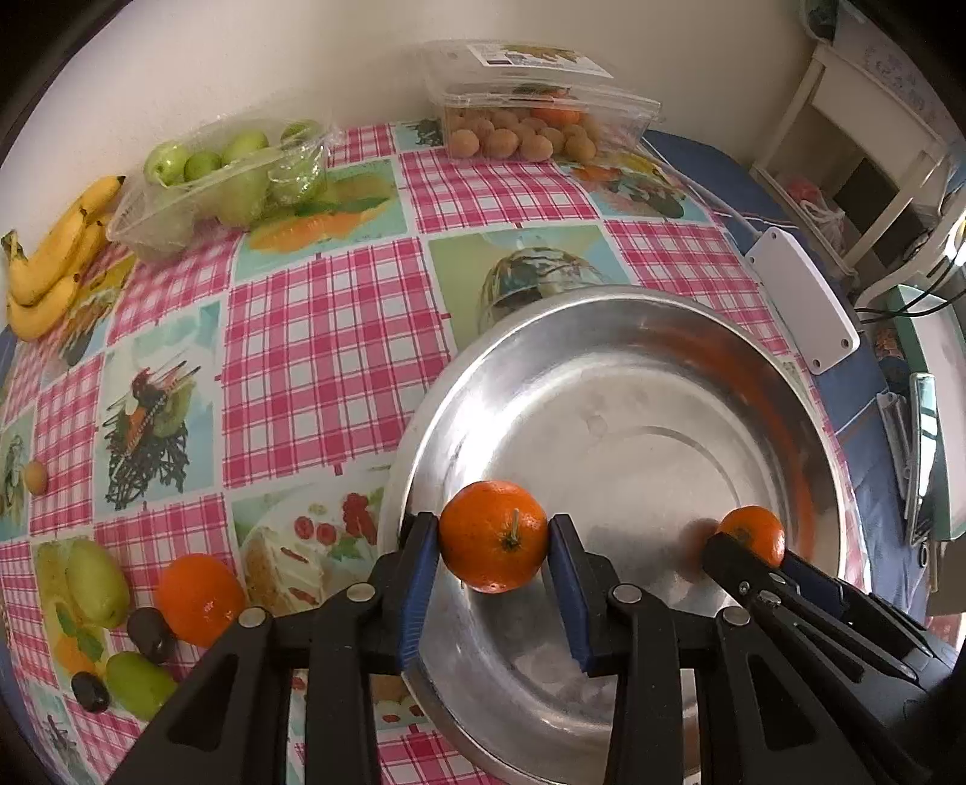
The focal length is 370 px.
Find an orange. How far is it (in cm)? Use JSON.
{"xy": [494, 535], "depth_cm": 10.7}
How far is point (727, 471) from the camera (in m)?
0.169
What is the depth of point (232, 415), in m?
0.154
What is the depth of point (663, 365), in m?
0.179
